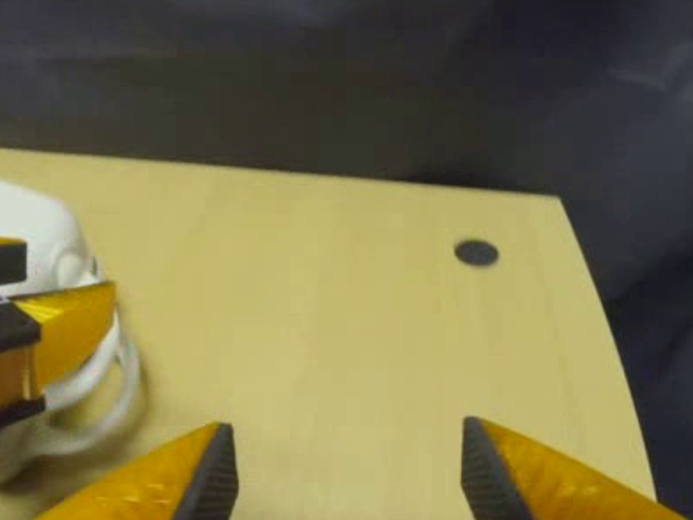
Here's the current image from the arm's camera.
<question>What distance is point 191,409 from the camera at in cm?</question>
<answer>~48.5 cm</answer>
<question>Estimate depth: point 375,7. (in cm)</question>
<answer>~65.7 cm</answer>
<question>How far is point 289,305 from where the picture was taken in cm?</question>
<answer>~60.6 cm</answer>
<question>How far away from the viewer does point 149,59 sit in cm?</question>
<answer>~74.4 cm</answer>
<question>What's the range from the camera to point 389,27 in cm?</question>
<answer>~67.1 cm</answer>
